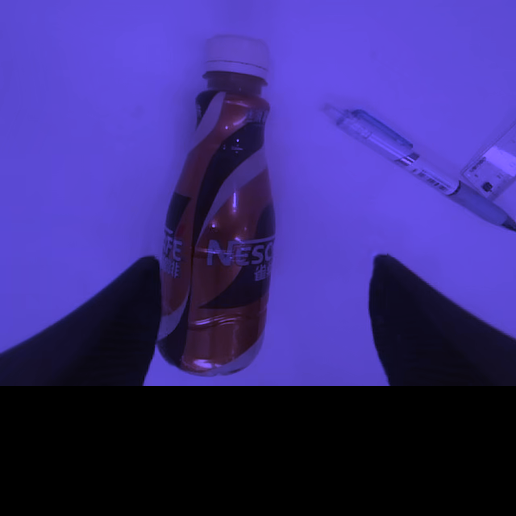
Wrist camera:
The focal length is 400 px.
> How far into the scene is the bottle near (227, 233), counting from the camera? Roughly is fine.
0.18m.
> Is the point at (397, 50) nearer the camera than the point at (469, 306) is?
Yes.
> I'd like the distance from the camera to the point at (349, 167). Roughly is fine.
0.24m.
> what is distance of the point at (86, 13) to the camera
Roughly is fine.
0.21m.
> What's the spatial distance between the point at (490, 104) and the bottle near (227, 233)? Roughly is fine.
0.18m.
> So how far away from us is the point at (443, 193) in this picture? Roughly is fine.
0.24m.
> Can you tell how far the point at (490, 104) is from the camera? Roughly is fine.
0.25m.
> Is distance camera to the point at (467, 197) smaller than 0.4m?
Yes.
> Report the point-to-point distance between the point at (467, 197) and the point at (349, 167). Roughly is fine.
0.07m.
